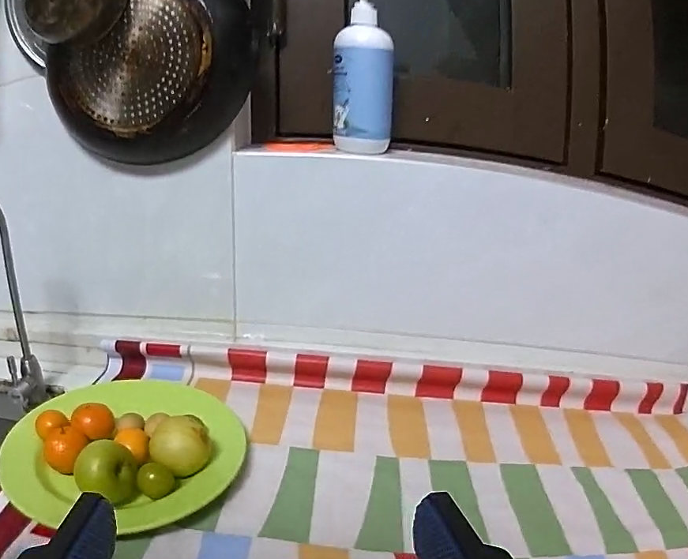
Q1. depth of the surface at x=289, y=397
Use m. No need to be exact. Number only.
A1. 0.50

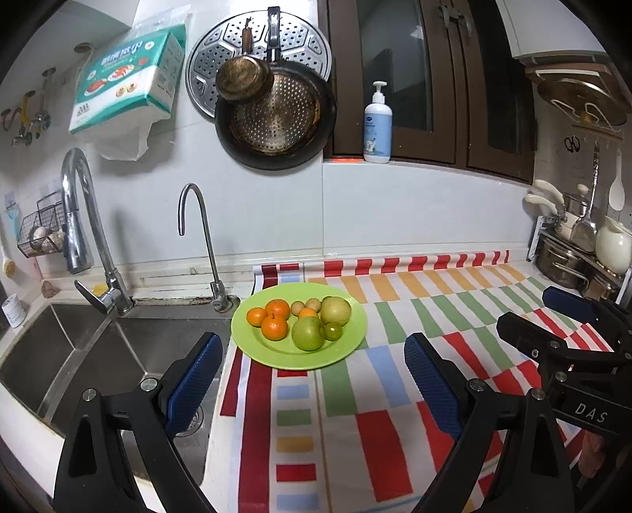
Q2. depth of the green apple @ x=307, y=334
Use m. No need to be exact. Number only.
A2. 0.32

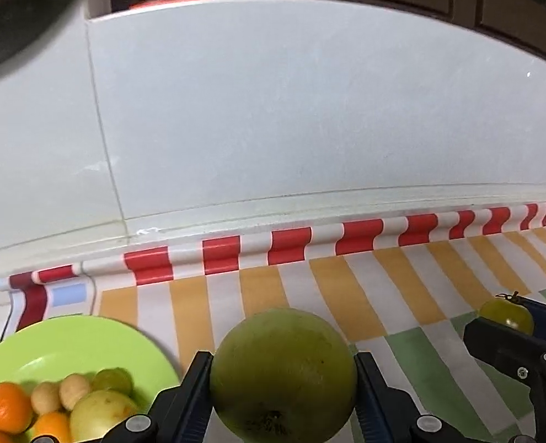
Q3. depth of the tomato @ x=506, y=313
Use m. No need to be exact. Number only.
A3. 0.12

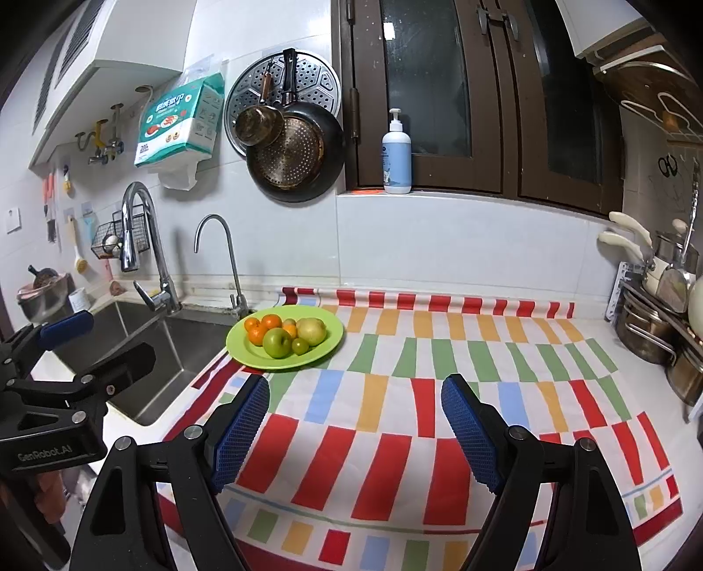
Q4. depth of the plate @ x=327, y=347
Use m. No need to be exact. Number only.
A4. 0.44

